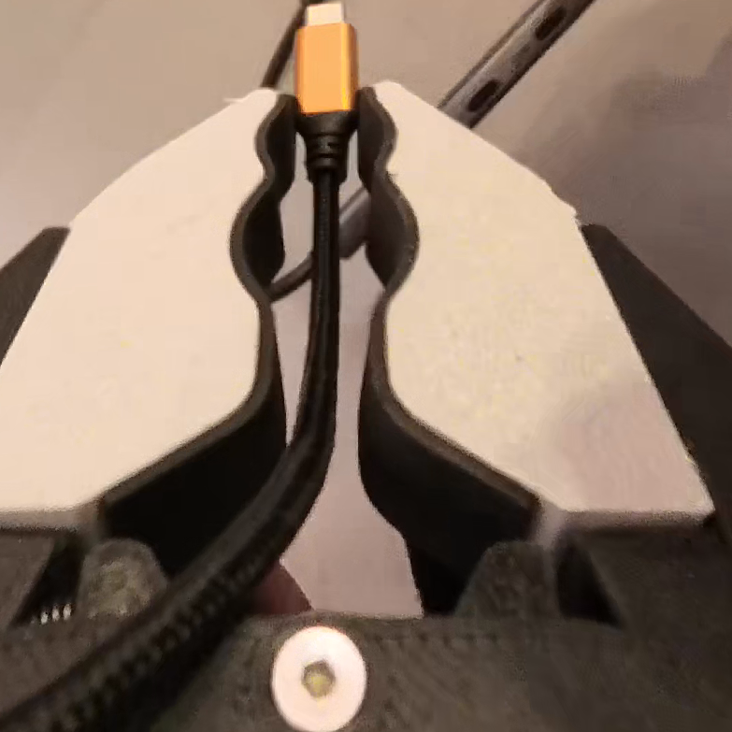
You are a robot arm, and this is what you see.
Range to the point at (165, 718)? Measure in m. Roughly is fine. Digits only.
0.05
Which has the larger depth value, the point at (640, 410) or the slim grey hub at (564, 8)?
slim grey hub at (564, 8)
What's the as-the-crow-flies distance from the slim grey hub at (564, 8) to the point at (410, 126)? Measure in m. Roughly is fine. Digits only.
0.07
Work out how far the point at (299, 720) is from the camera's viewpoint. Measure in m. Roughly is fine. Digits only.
0.06
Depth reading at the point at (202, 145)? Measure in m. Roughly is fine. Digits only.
0.10
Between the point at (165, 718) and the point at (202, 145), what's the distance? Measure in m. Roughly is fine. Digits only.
0.07
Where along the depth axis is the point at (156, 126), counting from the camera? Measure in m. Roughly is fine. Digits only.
0.25
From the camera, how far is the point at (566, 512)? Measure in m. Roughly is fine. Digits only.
0.07
